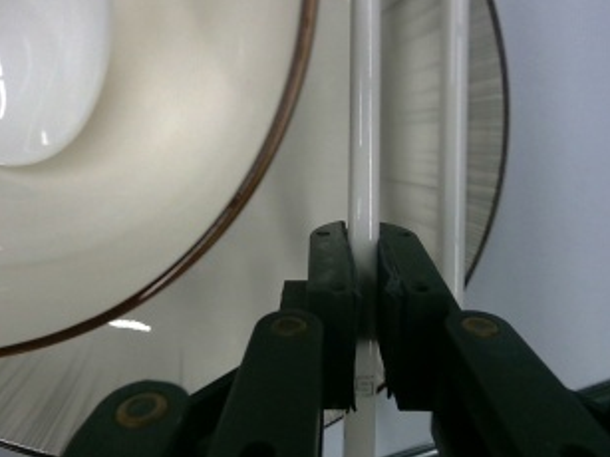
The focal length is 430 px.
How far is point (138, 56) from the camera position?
0.366 feet

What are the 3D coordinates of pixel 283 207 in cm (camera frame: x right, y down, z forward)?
(-0.7, -0.7, 13.7)

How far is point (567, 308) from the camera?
0.160 m

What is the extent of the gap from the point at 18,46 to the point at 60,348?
0.275 ft

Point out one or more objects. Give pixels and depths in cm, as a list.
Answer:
- bowl (104, 161): 11.6 cm
- plate (420, 124): 12.2 cm

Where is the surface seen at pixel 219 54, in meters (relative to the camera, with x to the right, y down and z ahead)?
(-0.021, -0.043, 0.108)

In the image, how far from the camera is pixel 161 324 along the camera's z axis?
0.458 feet

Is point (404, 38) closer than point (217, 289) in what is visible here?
Yes

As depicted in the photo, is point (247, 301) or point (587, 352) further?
point (587, 352)

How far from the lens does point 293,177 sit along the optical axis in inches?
5.34

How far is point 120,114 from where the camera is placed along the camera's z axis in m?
0.114

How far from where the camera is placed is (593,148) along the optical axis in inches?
5.78

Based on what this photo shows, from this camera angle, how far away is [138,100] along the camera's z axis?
115 millimetres

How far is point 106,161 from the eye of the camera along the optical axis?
116 mm

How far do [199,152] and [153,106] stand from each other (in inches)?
0.69

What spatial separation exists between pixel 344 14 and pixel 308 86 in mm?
22

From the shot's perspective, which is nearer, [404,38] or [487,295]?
[404,38]

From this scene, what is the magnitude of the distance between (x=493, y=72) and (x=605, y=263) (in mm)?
96
